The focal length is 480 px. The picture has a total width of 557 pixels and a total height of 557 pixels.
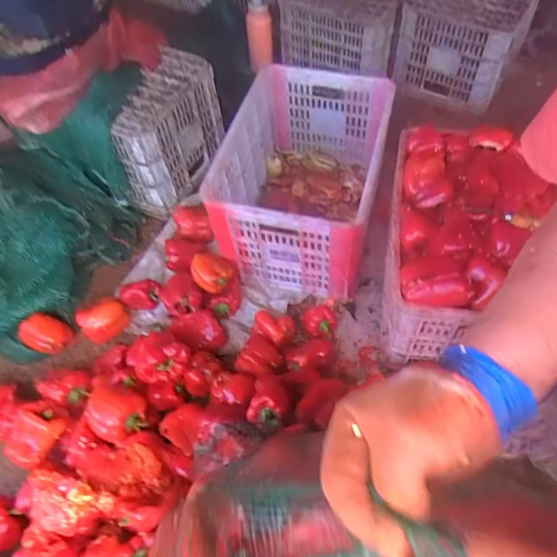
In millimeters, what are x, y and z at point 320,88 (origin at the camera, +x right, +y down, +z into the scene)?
(118, -511, 1310)

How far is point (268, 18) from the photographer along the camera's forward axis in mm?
1651

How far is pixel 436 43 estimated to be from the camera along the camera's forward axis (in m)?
1.506

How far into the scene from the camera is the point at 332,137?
4.661ft

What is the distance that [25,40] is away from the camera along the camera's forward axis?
1141mm

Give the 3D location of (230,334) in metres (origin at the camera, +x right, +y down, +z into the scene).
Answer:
(-0.112, 0.138, 1.158)

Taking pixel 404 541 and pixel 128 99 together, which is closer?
pixel 404 541

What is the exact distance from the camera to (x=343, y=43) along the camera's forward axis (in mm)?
1531

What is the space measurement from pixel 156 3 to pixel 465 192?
1.324m

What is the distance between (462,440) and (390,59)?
1596 mm

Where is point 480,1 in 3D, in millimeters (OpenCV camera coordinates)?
(635, -865, 1494)

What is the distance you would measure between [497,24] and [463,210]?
2.910 ft

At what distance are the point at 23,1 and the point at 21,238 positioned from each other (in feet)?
1.637

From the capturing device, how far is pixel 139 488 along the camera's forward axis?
864 mm

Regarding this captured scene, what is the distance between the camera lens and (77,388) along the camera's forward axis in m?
1.054

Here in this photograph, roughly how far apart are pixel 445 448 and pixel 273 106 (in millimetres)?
1233

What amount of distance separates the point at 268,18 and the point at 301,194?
715 mm

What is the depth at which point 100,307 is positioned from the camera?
3.728ft

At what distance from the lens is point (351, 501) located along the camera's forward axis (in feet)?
0.837

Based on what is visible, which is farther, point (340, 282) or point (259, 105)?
point (259, 105)

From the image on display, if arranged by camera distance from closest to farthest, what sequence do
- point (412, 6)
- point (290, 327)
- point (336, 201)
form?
point (290, 327) < point (336, 201) < point (412, 6)

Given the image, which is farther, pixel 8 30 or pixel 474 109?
pixel 474 109

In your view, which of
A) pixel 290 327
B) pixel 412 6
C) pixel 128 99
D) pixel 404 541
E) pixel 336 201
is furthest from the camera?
pixel 412 6
